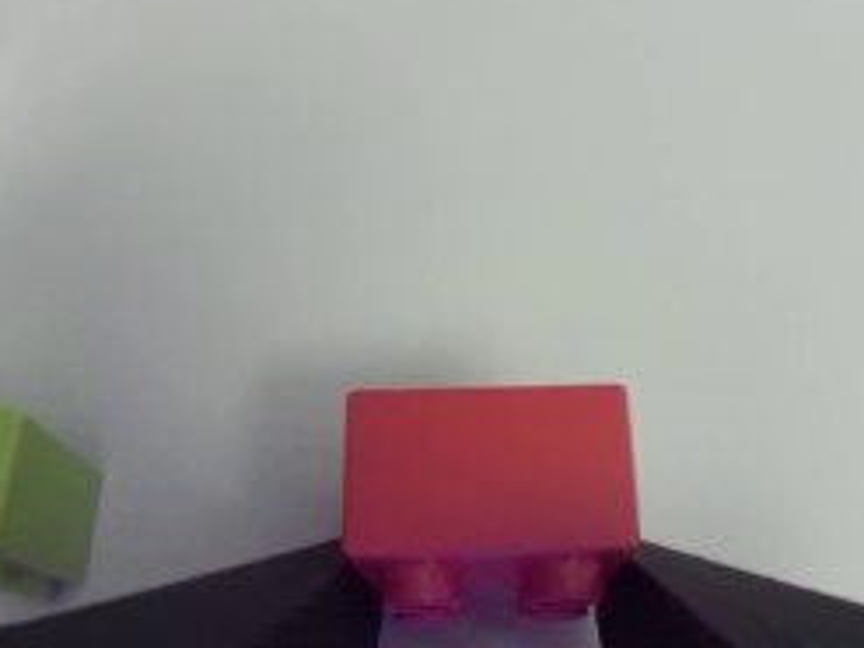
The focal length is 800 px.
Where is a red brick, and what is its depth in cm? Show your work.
Position in the image: (491, 478)
Edge pixels: (343, 507), (633, 499)
Apparent size = √((633 − 343)² + (507 − 499)²) = 290 px
Physical size ≈ 3.4 cm
Depth = focal length × physical size / apparent size = 800 × 3.4 / 290 = 9.4 cm
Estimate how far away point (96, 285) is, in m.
0.131
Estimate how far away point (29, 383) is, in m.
0.122
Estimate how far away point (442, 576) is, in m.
0.092
